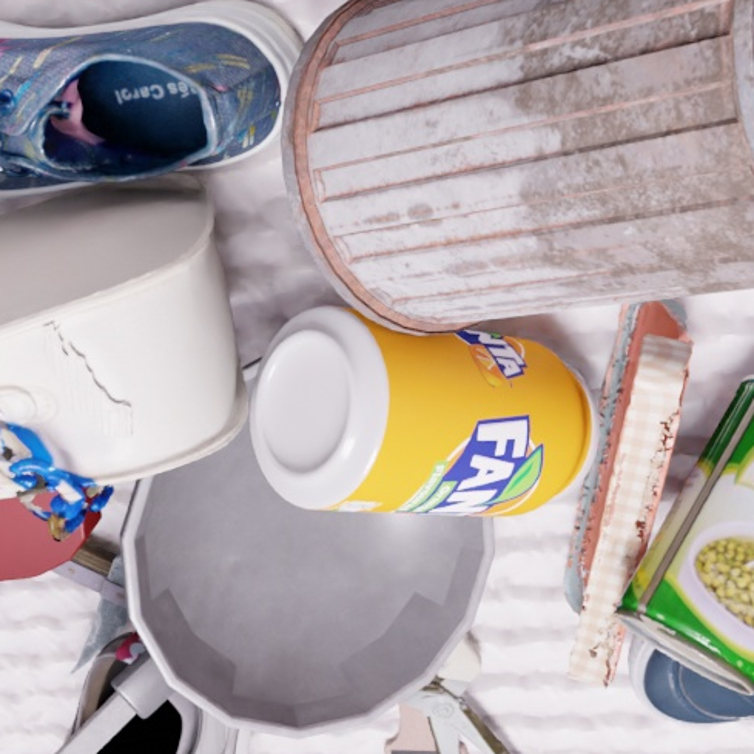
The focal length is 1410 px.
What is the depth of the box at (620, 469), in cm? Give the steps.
Endpoints: (662, 302), (586, 681)
Real size ≈ 17.3 cm
Apparent size = √((662 − 586)² + (681 − 302)²) = 387 px
Distance = focal length × real size / apparent size = 1410 × 17.3 / 387 = 63.0 cm
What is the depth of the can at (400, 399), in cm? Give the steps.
Endpoints: (251, 403), (593, 425)
Real size ≈ 14.2 cm
Apparent size = √((593 − 251)² + (425 − 403)²) = 343 px
Distance = focal length × real size / apparent size = 1410 × 14.2 / 343 = 58.4 cm
